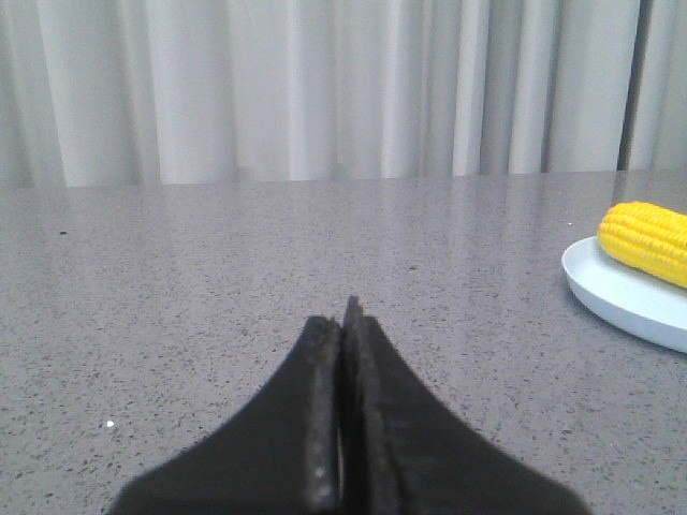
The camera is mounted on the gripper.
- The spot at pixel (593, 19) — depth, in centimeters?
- 72.5 centimeters
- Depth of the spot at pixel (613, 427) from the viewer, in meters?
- 0.247 meters
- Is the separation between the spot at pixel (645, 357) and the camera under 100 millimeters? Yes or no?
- No
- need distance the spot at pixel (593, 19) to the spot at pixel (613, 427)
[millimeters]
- 649 millimeters
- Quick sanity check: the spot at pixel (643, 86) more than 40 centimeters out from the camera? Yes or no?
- Yes
